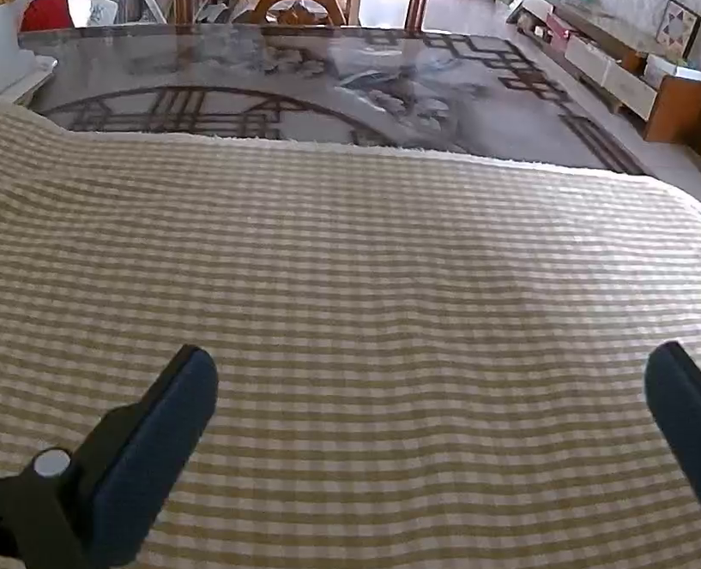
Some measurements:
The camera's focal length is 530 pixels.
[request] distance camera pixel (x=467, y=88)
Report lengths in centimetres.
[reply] 55.6
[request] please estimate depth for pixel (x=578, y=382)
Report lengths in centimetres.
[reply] 25.7
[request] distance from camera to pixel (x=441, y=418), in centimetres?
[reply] 24.0
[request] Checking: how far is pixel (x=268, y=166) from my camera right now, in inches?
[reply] 15.3
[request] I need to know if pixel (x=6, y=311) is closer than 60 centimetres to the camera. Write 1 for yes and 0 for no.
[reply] 1
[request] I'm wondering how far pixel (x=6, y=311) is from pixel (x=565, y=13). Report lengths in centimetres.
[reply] 349.4
